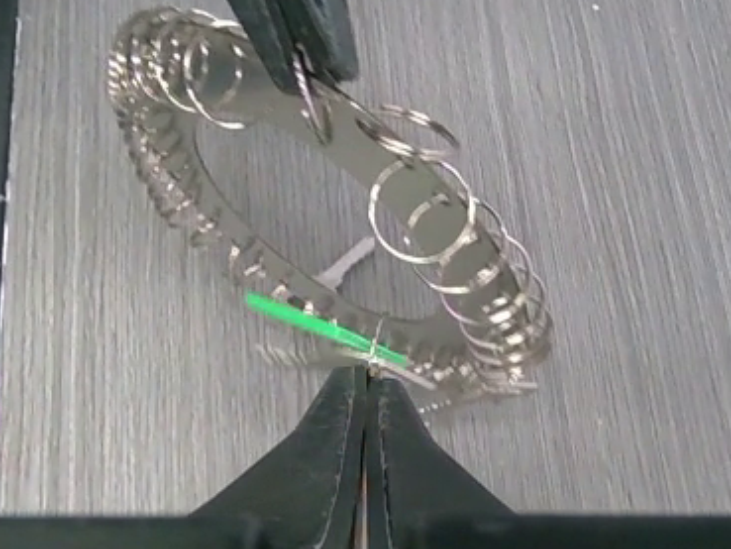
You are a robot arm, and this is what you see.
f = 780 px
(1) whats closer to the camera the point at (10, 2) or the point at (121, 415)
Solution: point at (121, 415)
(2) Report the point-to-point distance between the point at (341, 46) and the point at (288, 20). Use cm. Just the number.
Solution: 1.2
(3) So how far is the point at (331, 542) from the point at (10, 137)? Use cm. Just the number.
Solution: 31.9
